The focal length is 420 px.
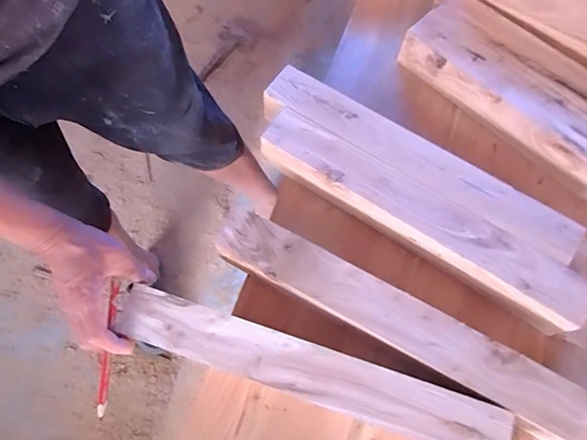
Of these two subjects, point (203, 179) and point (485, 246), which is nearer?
point (485, 246)

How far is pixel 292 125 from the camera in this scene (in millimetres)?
561

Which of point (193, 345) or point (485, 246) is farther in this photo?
point (485, 246)

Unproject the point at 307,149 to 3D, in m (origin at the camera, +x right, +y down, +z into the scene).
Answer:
(0.017, -0.090, 0.547)

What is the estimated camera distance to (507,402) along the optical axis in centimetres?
43.4

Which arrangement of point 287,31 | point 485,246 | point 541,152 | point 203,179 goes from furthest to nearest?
point 287,31
point 203,179
point 541,152
point 485,246

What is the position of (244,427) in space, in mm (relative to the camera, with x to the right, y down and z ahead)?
(-57, 242, 466)

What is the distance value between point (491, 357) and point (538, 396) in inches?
2.24

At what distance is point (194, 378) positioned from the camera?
3.345 ft

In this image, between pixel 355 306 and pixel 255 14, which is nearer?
pixel 355 306

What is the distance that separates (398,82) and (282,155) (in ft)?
0.856

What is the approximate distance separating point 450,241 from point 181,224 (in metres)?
0.874

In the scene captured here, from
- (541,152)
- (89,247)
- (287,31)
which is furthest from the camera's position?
(287,31)

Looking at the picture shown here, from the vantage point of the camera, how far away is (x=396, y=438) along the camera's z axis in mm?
468

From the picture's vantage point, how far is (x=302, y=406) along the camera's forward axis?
0.479m

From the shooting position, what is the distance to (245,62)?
147.7 cm

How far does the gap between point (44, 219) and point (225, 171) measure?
491mm

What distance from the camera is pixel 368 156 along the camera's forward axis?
54.8 centimetres

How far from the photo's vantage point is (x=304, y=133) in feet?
1.826

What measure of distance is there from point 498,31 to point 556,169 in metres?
0.218

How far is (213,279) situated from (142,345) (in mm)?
260

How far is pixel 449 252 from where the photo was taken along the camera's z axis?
1.660 ft

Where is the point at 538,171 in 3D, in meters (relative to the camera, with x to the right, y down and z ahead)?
(0.347, -0.066, 0.618)
